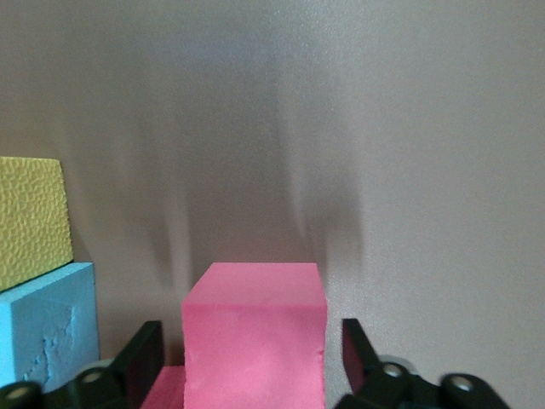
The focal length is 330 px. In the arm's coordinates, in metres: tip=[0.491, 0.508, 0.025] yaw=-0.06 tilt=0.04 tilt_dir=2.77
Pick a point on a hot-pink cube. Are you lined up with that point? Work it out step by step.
Hot-pink cube: at (254, 327)
Going straight down, the gripper lands at: (252, 325)
Error right in the picture ≈ 0.004 m
Error up in the picture ≈ 0.015 m
Picture right, in the arm's axes = (cos(yaw), sin(yaw)) = (cos(-0.06), sin(-0.06)) = (0.998, -0.060)
Picture up, in the arm's axes = (-sin(yaw), cos(yaw)) = (0.060, 0.998)
Move = error right * picture right + error up * picture up = 0.004 * (0.998, -0.060) + 0.015 * (0.060, 0.998) = (0.005, 0.015) m
Goal = tip + move = (0.491, 0.508) + (0.005, 0.015) = (0.496, 0.523) m
Length of the move = sqrt(0.005^2 + 0.015^2) = 0.016 m
Lined up (within 0.02 m)? 0.016 < 0.02, so yes
